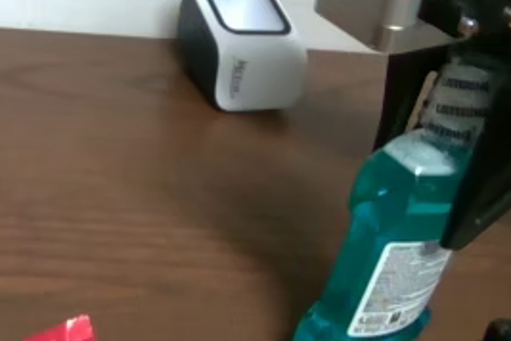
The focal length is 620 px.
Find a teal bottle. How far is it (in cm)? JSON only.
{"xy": [360, 330], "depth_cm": 28.2}
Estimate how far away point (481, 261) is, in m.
0.42
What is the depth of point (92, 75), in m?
0.55
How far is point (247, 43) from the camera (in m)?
0.51
